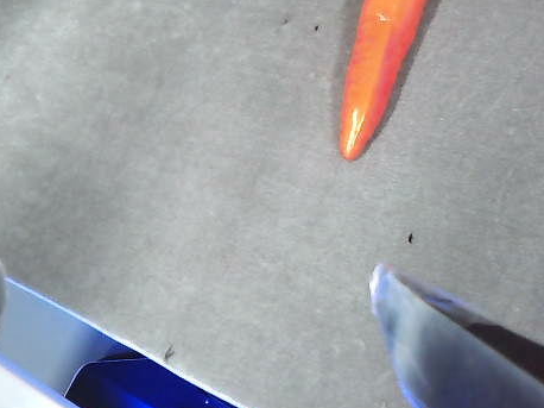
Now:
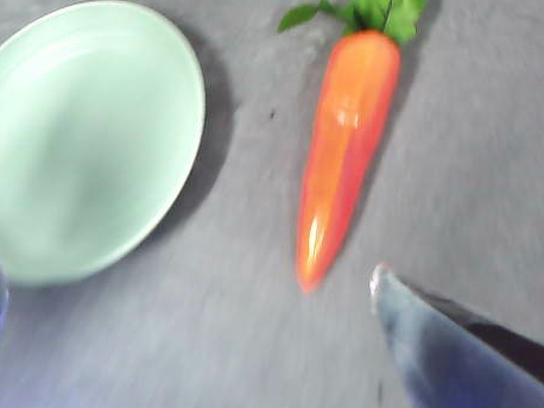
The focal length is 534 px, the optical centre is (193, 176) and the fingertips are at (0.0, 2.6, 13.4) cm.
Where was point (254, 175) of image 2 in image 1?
[301, 76]
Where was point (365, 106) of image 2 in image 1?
[402, 11]
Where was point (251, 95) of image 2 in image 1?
[298, 13]
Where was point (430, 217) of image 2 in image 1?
[456, 104]
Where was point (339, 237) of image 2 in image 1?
[377, 116]
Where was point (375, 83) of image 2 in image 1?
out of view
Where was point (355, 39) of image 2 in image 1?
out of view
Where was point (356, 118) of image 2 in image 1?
[395, 20]
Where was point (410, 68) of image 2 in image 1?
out of view
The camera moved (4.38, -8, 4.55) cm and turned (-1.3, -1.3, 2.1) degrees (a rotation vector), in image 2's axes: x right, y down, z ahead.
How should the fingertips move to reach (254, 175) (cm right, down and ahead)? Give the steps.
Match in image 1: (301, 76)
Lens distortion: small
Without the rotation = (301, 76) rotated by (1.3, 1.3, -2.1) degrees = (310, 59)
Shift in y = 59 − 175 = -116 px
Pixels from centre = 59 − 176 = -117 px
Depth = (focal length × move down − pixels from centre × move ahead) ÷ shift = (534 × (-8) − (-117) × 4.55) ÷ (-116) = (-4272 − (-532.35)) ÷ (-116) = -3739.65 ÷ (-116) = 32.2 cm
Right of the camera = (x − centre x) × depth ÷ focal length = (254 − 193) × 32.2 ÷ 534 = 3.7 cm
Down from the camera = (y − centre y) × depth ÷ focal length = (175 − 176) × 32.2 ÷ 534 = -0.1 cm
From the fingertips = (right, down, depth) − fingertips = (3.7, -0.1, 32.2) − (0.0, 2.6, 13.4) = (3.7, -2.7, 18.8) cm
If I closed now, would that point be between the fingertips? no
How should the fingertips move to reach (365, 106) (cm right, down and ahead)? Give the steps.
Match in image 1: (402, 11)
Lens distortion: small
Without the rotation = (402, 11) rotated by (1.3, 1.3, -2.1) degrees = (411, -12)
Shift in y = -12 − 106 = -118 px
Pixels from centre = -12 − 176 = -188 px
Depth = (focal length × move down − pixels from centre × move ahead) ÷ shift = (534 × (-8) − (-188) × 4.55) ÷ (-118) = (-4272 − (-855.4)) ÷ (-118) = -3416.6 ÷ (-118) = 29.0 cm
Right of the camera = (x − centre x) × depth ÷ focal length = (365 − 193) × 29.0 ÷ 534 = 9.3 cm
Down from the camera = (y − centre y) × depth ÷ focal length = (106 − 176) × 29.0 ÷ 534 = -3.8 cm
From the fingertips = (right, down, depth) − fingertips = (9.3, -3.8, 29.0) − (0.0, 2.6, 13.4) = (9.3, -6.4, 15.6) cm
If I closed now, would that point be between the fingertips? no
